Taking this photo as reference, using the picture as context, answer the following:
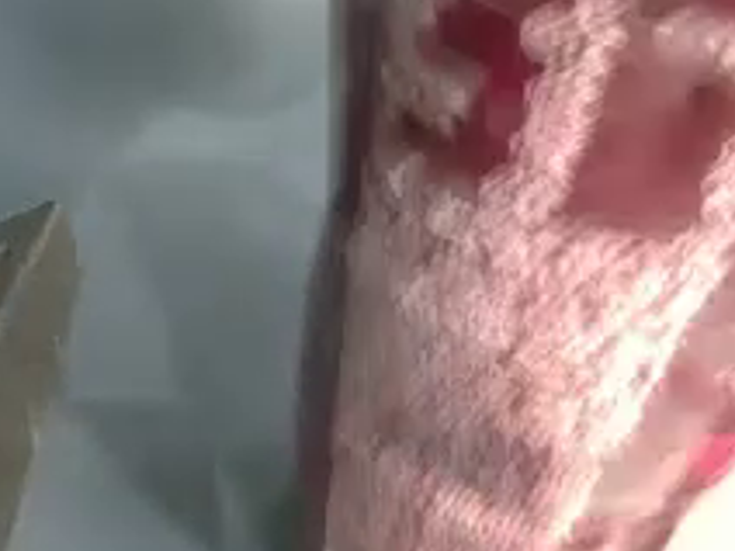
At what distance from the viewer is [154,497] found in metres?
0.213

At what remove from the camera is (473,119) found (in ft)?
0.271

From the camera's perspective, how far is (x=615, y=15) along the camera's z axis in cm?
7.2

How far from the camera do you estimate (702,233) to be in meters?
0.085

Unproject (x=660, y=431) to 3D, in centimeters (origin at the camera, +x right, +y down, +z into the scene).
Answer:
(2.9, 1.5, 10.8)

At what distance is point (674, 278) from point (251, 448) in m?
0.143

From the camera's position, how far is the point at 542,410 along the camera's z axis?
0.107 metres

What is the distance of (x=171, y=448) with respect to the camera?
21.9cm

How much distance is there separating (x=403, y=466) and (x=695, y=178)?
56 millimetres

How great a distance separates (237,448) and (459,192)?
0.141 metres

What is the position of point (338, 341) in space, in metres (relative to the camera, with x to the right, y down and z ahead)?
(-0.003, 0.007, 0.120)

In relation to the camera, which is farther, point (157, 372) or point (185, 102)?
point (185, 102)

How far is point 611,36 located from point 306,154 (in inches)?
7.61

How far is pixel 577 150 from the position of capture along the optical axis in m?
0.081

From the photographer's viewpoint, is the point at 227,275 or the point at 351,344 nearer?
the point at 351,344

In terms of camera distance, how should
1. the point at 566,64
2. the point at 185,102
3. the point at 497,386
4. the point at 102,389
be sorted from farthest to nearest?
the point at 185,102, the point at 102,389, the point at 497,386, the point at 566,64

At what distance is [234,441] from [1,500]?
0.119m

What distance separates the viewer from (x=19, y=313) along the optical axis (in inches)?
4.24

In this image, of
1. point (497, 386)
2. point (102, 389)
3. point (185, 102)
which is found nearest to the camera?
point (497, 386)

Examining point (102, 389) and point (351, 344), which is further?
point (102, 389)

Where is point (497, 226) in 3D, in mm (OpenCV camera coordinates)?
(10, -4, 89)

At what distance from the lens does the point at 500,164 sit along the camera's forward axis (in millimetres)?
84
